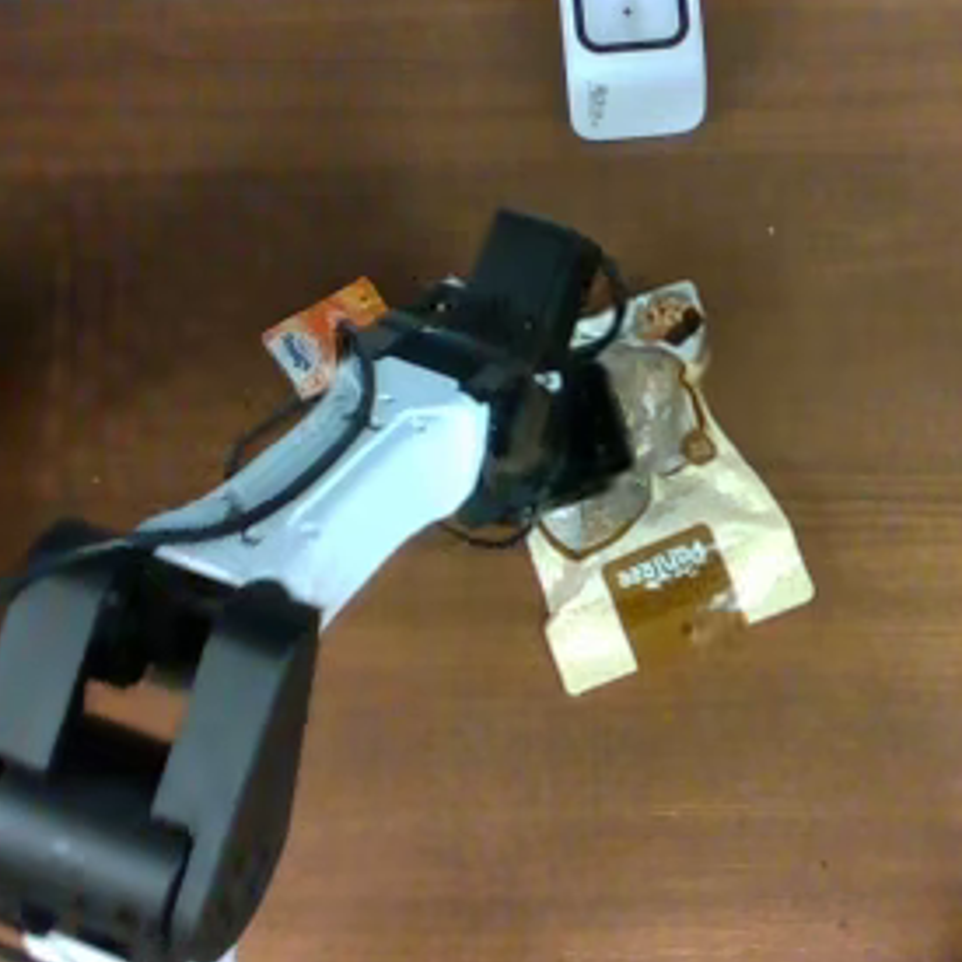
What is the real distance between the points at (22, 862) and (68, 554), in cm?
9.7
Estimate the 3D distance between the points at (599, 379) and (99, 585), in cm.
39.7
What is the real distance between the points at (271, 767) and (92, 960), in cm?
10.1
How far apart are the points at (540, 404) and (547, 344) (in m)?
0.056
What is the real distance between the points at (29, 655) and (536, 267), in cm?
31.9
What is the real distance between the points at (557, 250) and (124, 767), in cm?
32.8
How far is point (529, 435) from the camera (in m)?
0.715
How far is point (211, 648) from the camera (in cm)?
48.4
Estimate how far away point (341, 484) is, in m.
0.571
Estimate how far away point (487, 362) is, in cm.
67.4
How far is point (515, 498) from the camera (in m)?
0.852
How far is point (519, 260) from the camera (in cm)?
73.9
